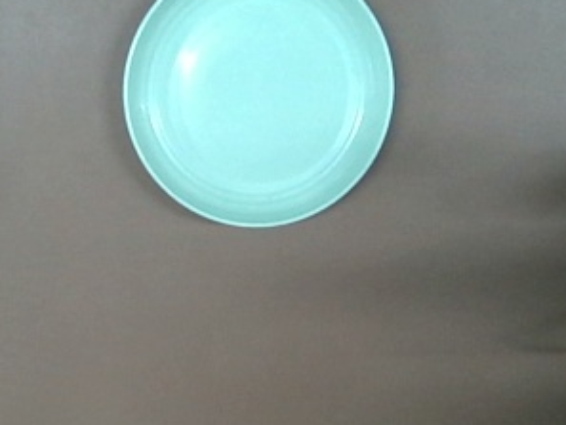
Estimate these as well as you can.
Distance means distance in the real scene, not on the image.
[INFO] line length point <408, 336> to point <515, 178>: 15.3 centimeters
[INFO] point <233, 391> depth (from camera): 62.1 centimeters
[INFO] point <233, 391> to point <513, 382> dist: 23.9 centimeters
